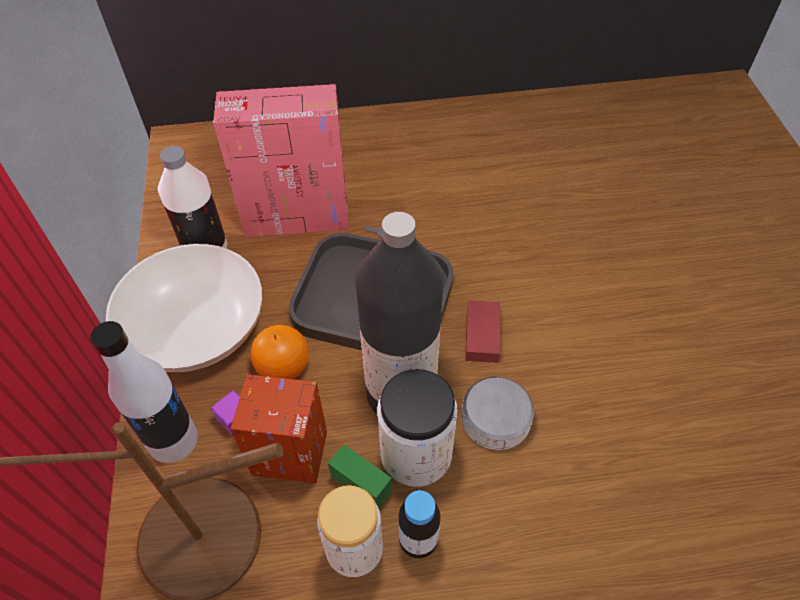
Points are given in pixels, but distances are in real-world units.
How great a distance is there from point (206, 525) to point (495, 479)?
0.329 metres

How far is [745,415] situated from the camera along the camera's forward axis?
85.7 cm

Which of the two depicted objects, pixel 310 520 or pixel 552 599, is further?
pixel 310 520

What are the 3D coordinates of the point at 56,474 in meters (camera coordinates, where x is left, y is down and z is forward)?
(0.641, 0.326, 1.302)

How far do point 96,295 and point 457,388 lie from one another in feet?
5.120

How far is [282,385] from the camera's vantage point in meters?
0.747

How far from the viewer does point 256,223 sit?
1.016 metres

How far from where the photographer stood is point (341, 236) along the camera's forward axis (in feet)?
3.303

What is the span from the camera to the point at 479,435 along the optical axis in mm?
814

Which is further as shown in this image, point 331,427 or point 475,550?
point 331,427

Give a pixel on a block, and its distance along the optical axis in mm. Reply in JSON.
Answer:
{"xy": [483, 331], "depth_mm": 907}

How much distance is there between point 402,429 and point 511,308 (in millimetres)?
317

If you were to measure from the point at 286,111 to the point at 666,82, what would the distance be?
739 millimetres

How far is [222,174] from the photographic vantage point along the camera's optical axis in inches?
44.01

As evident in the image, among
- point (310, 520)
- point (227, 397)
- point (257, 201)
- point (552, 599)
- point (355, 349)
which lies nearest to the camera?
point (552, 599)

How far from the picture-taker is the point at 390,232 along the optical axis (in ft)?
2.050

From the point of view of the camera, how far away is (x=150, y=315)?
944 millimetres

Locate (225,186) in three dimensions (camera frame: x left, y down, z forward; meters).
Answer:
(0.276, -0.179, 1.102)
